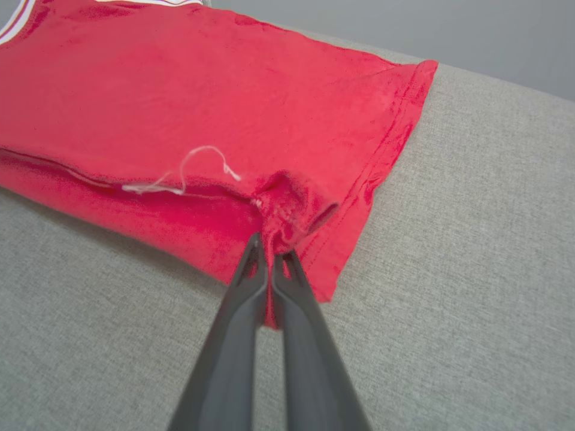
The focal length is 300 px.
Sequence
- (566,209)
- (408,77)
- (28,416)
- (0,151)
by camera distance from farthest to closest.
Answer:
(408,77)
(566,209)
(0,151)
(28,416)

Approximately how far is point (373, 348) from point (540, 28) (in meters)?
0.530

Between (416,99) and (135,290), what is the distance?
0.825ft

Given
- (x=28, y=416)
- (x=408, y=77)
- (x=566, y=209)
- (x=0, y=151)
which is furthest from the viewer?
(x=408, y=77)

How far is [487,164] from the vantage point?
0.228 m

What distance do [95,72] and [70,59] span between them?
0.039 m

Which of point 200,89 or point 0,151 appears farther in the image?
point 200,89

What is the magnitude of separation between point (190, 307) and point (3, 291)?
0.118 metres

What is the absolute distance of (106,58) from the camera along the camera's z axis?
0.253 metres

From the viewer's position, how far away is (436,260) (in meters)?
0.182

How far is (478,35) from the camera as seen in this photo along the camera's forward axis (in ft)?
1.518

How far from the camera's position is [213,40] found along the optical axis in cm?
27.7

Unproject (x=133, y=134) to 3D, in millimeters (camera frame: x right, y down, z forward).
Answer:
(-110, -58, 198)

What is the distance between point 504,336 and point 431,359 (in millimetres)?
44

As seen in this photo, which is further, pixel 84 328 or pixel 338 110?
pixel 338 110

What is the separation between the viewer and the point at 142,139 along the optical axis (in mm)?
195

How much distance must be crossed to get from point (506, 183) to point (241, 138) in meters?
0.191

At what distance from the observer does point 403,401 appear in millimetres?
146

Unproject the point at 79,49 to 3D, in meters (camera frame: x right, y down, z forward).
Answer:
(-0.201, -0.161, 0.260)

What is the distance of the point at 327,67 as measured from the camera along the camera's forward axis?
262 mm

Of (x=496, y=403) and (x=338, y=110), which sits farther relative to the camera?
(x=338, y=110)

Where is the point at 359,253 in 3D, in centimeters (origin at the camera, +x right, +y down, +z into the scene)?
(4.2, 2.3, 18.0)

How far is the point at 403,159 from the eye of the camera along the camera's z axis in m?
0.221
